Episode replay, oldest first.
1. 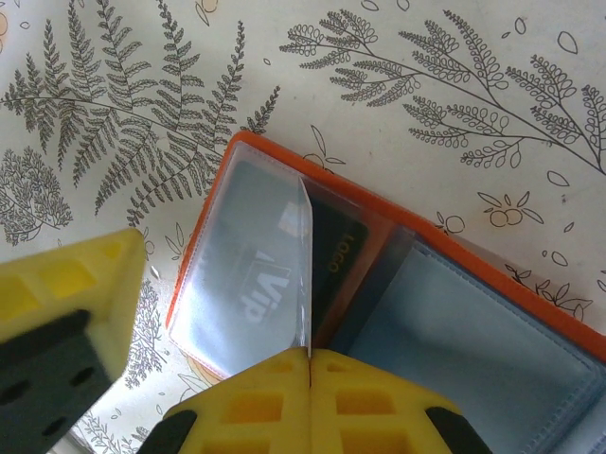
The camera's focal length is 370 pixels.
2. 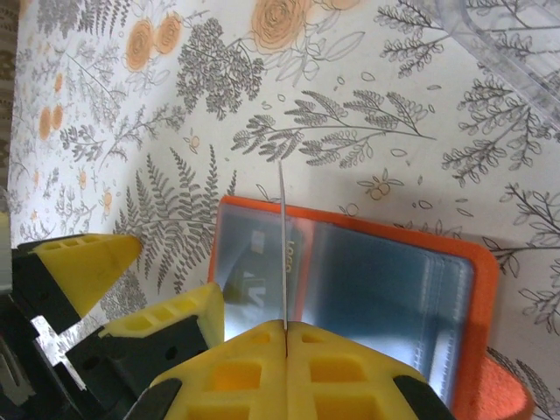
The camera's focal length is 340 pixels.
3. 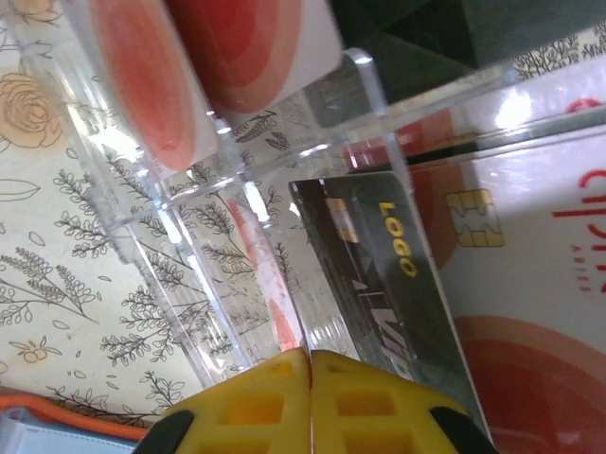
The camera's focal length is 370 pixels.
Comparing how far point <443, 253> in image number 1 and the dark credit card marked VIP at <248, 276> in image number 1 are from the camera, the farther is the dark credit card marked VIP at <248, 276> in image number 1.
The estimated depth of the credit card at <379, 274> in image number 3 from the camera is 8.1 cm.
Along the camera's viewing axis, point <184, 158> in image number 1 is 15.4 cm out.
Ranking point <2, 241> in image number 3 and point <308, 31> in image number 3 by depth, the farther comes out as point <2, 241> in image number 3.
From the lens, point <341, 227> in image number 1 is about 12.4 cm away.
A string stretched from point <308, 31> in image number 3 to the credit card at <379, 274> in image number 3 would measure 5.0 cm.
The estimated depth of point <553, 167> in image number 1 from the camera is 10.6 cm.
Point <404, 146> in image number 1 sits 12.0 cm from the camera.
